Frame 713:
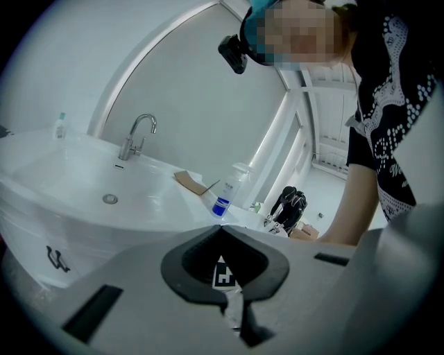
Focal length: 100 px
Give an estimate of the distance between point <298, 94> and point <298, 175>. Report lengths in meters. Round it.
2.05
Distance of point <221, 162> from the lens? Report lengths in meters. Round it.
1.13
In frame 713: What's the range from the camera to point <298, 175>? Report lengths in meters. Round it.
2.47
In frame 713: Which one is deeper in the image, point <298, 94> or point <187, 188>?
point <298, 94>
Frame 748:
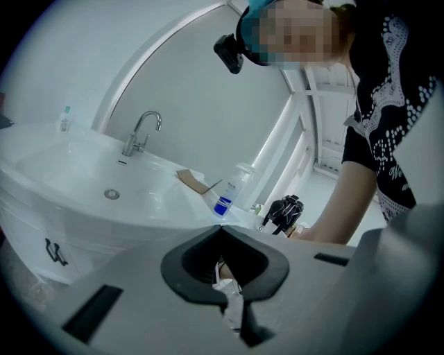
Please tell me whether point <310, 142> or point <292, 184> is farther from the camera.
point <292, 184>
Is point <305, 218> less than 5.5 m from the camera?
Yep.
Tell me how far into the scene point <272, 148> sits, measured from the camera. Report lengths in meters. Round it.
1.33
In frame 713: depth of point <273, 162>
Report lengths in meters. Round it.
1.39
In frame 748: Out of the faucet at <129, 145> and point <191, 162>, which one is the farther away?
point <191, 162>
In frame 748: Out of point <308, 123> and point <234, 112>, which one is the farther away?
point <308, 123>
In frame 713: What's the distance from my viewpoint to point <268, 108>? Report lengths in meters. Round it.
1.20
